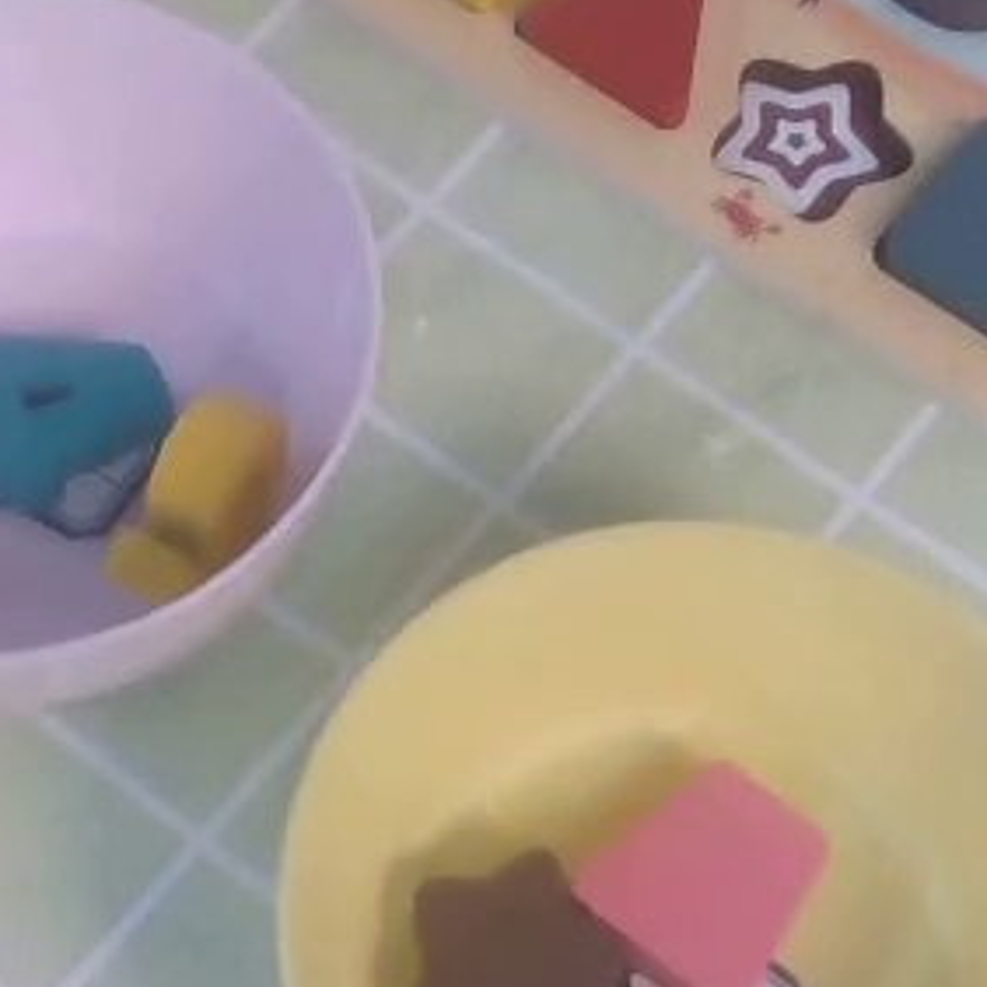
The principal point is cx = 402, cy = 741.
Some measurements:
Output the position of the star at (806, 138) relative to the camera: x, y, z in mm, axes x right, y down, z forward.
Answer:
(74, -111, 391)
